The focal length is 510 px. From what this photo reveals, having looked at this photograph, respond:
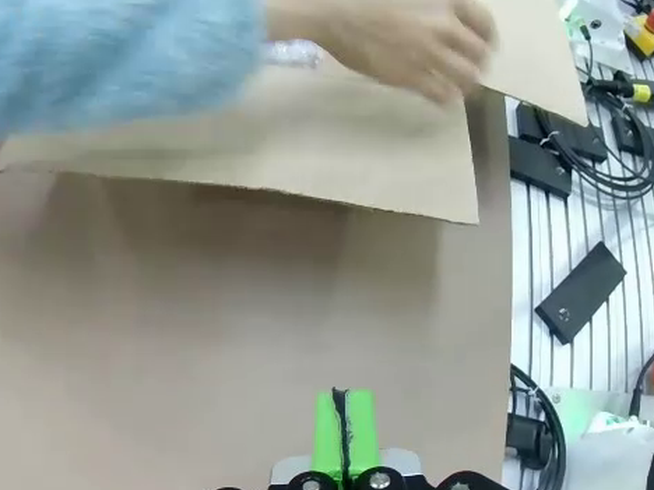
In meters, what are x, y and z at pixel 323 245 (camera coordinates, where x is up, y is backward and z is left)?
(0.000, -0.428, 0.003)

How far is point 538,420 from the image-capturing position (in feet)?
1.629

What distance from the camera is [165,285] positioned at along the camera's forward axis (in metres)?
0.399

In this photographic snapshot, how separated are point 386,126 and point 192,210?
0.610 ft

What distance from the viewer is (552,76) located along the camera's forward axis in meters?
0.411

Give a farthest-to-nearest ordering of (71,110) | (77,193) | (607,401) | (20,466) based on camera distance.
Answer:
(607,401), (77,193), (20,466), (71,110)

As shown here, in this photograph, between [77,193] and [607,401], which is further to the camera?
[607,401]

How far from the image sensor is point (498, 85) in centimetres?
38.7

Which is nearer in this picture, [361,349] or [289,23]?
[289,23]

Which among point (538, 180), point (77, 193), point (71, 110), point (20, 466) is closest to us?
point (71, 110)

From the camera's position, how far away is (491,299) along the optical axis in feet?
1.387

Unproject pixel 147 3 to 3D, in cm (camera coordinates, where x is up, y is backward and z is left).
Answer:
(12.3, -22.5, 8.9)

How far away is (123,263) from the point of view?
0.403 meters

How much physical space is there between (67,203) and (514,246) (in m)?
0.520

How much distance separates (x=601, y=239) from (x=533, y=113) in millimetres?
211

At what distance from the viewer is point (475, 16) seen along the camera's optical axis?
0.309 metres

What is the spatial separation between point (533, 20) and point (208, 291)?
402mm

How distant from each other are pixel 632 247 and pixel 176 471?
653mm

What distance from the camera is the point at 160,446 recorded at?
0.345 metres

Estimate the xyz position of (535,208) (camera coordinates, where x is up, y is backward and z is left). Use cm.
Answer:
(5.2, -64.8, -28.3)

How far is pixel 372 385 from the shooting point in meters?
0.382

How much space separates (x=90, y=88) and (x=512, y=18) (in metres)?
0.385

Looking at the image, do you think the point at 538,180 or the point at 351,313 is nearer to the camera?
the point at 351,313
